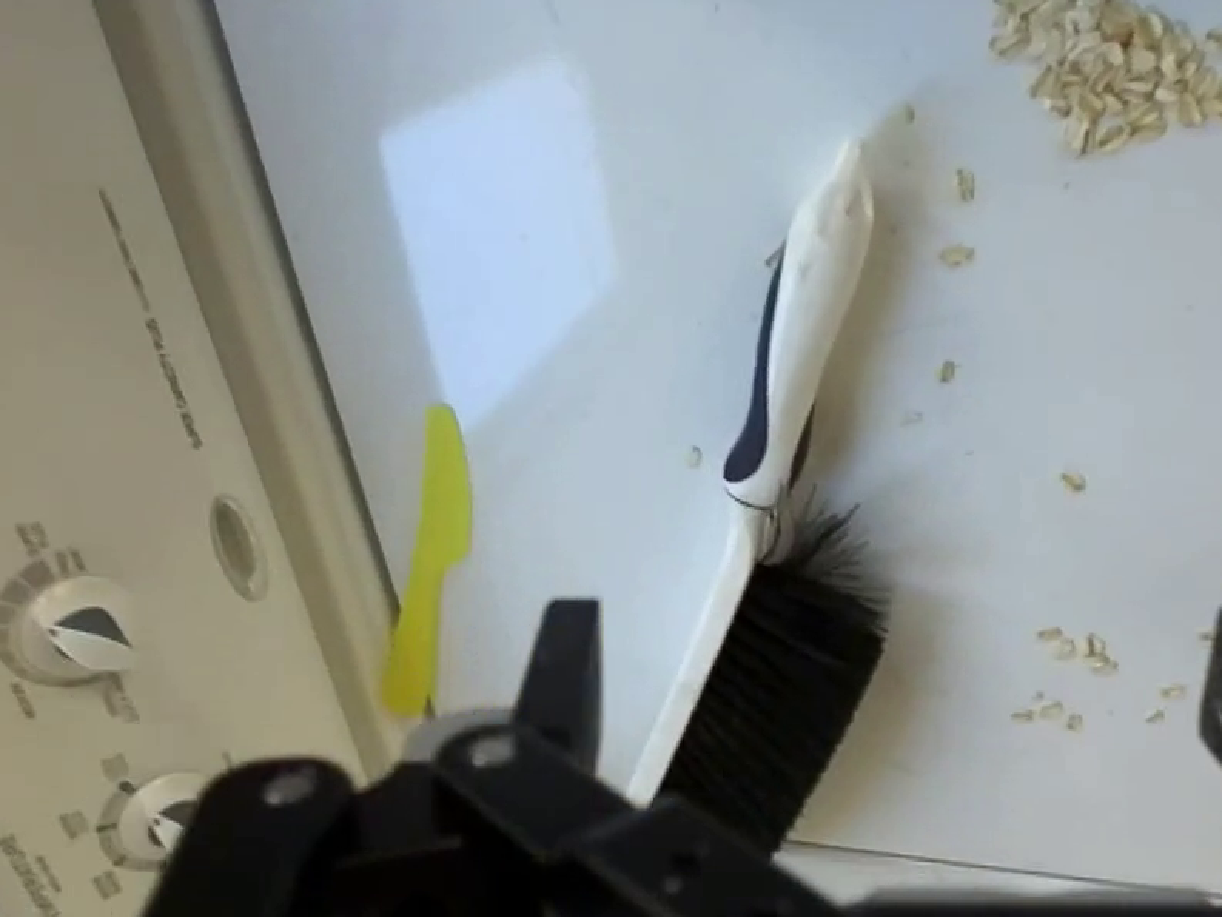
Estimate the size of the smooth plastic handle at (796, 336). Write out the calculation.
Physical size: about 12.1 cm
Edges: (743, 504), (859, 142)
Apparent size = sqrt((859 - 743)^2 + (504 - 142)^2) = 380 px
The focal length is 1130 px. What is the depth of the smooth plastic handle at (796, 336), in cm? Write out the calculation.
Distance from the camera = focal length * physical size / apparent size = 1130 * 12.1 / 380 = 36.0 cm
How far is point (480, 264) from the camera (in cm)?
39.5
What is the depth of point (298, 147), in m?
0.40
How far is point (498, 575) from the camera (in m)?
0.47
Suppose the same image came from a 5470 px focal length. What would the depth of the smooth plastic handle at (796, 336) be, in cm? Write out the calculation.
Distance from the camera = focal length * physical size / apparent size = 5470 * 12.1 / 380 = 174.2 cm
